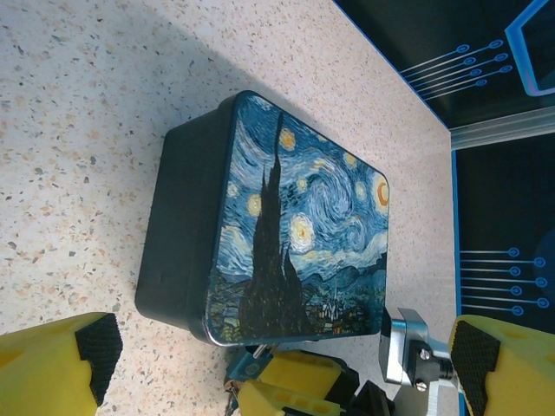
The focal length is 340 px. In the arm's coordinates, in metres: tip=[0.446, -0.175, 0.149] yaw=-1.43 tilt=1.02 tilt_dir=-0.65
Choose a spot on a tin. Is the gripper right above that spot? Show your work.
Tin: pixel (295, 235)
Spot straight below the gripper: (93, 297)
Gap right in the picture: about 0.078 m
Gap up in the picture: about 0.035 m
Picture right, in the arm's axes = (cos(yaw), sin(yaw)) = (cos(-1.43), sin(-1.43)) = (0.140, -0.990)
Picture up, in the arm's axes = (-sin(yaw), cos(yaw)) = (0.990, 0.140)
Move = gap right * picture right + gap up * picture up = 0.078 * (0.140, -0.990) + 0.035 * (0.990, 0.140) = (0.046, -0.072) m
Target = tip + move = (0.446, -0.175) + (0.046, -0.072) = (0.492, -0.247) m
Length of the move = sqrt(0.046^2 + (-0.072)^2) = 0.085 m
Lined up (within 0.02 m)? 0.085 >= 0.02, so no
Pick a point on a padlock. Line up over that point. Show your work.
Padlock: pixel (244, 368)
Spot straight below the gripper: (93, 297)
Gap right in the picture: about 0.095 m
Gap up in the picture: about -0.052 m
Picture right, in the arm's axes = (cos(yaw), sin(yaw)) = (cos(-1.43), sin(-1.43)) = (0.140, -0.990)
Picture up, in the arm's axes = (-sin(yaw), cos(yaw)) = (0.990, 0.140)
Move = gap right * picture right + gap up * picture up = 0.095 * (0.140, -0.990) + (-0.052) * (0.990, 0.140) = (-0.038, -0.101) m
Target = tip + move = (0.446, -0.175) + (-0.038, -0.101) = (0.408, -0.276) m
Length of the move = sqrt((-0.038)^2 + (-0.101)^2) = 0.108 m
Lined up to begin with (within 0.02 m)? 0.108 >= 0.02, so no
